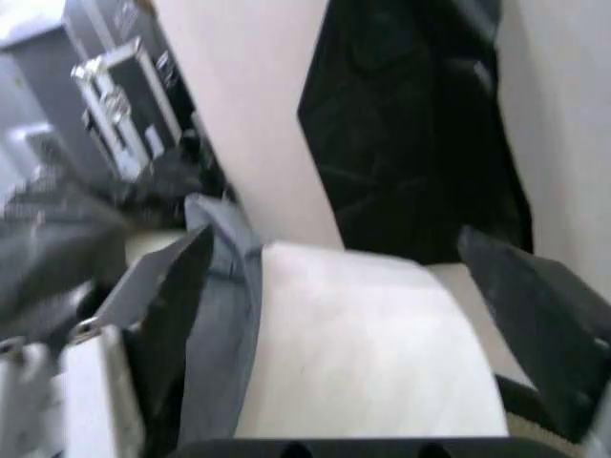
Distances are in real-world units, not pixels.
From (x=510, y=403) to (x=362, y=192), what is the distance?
347 mm

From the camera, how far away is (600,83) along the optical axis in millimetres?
265

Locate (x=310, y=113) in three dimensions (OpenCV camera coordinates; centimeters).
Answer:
(1.3, -12.2, 42.9)

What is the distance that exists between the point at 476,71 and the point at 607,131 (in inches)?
5.21

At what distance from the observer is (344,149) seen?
437 millimetres

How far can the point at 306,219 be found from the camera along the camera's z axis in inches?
26.85

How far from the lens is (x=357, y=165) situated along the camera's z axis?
0.44m

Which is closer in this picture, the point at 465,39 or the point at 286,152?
the point at 465,39

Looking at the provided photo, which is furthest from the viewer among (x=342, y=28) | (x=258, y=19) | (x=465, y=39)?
(x=258, y=19)

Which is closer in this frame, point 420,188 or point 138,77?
point 420,188

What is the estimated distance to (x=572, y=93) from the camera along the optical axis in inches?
11.07

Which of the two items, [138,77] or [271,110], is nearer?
[271,110]

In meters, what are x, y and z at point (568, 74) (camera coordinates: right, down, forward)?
(0.243, -0.106, 0.277)

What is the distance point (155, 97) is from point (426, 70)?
105.6 centimetres

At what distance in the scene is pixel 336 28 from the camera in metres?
0.37

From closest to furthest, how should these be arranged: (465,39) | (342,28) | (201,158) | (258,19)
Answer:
(465,39)
(342,28)
(258,19)
(201,158)

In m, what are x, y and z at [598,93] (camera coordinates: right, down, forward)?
(0.260, -0.091, 0.268)

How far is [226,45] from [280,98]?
14.9cm

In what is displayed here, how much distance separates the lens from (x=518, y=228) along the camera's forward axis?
285mm

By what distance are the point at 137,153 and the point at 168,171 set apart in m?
0.36

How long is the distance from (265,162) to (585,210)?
1.793ft

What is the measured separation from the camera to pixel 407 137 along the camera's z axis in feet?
1.31

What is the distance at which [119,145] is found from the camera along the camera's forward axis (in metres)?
1.08
